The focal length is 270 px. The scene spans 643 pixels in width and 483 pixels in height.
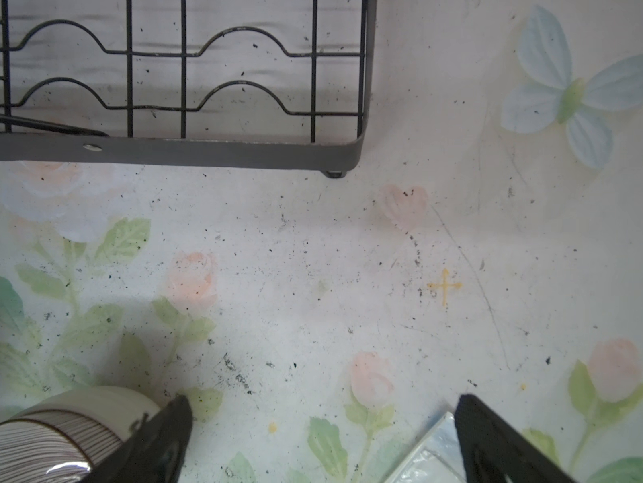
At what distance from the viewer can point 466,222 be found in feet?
0.67

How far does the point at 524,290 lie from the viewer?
201 millimetres

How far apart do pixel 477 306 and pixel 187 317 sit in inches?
9.00

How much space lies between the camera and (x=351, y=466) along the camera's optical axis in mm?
209

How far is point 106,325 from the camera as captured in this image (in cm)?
21.9

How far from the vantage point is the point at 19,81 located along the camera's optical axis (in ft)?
0.71

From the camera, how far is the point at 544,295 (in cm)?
20.0

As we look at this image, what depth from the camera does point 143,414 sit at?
17.6 cm

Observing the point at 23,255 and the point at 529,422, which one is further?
the point at 23,255

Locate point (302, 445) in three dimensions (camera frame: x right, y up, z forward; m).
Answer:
(-0.016, -0.155, 0.211)

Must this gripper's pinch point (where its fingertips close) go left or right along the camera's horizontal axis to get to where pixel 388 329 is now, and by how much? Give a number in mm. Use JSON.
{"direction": "right", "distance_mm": 52}

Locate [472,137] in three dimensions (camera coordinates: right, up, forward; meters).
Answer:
(0.112, 0.071, 0.203)

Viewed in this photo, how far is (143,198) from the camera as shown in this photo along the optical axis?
0.710 feet

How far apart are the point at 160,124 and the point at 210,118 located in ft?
0.13

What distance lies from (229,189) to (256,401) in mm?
159

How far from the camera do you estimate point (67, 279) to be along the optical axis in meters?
0.22

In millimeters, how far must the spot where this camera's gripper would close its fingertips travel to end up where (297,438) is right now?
153

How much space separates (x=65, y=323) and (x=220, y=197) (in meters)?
0.16

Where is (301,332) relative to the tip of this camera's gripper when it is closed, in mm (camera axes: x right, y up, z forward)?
(-16, -13, 119)

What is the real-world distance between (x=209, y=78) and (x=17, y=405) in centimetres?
30.0

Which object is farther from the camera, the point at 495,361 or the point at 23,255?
the point at 23,255

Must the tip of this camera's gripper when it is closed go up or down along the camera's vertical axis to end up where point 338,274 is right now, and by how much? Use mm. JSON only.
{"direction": "up", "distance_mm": 30}

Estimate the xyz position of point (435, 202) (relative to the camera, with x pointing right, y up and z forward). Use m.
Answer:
(0.086, 0.027, 0.204)

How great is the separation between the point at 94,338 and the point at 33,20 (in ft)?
0.76
